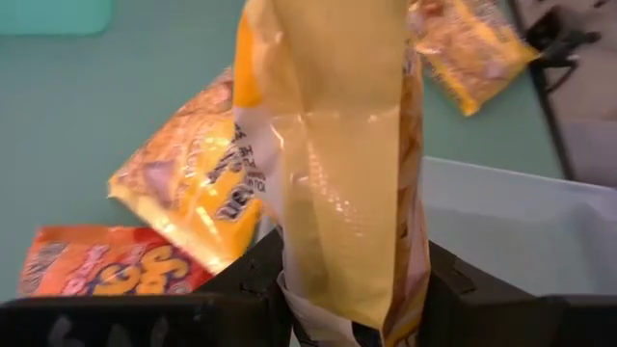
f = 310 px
Distance of the surface at (x=312, y=121) from the lens? 59 mm
How far are the surface at (x=441, y=184) and the yellow packet near (x=337, y=288) from each other? 209 mm
With the surface at (x=286, y=172) as zero, what's the depth of the surface at (x=89, y=92)? 207 mm
What is the distance between the camera and the yellow packet near (x=337, y=288)? 61 mm
Kindly provide the distance between the surface at (x=130, y=278) and the surface at (x=286, y=172). 177 mm
Which of the two, the surface at (x=83, y=70) or the surface at (x=130, y=278), is further from the camera? The surface at (x=83, y=70)
Estimate the distance between the camera and the surface at (x=298, y=230). 61 mm
Give the depth of the surface at (x=441, y=184) relative to the camera. 246 mm
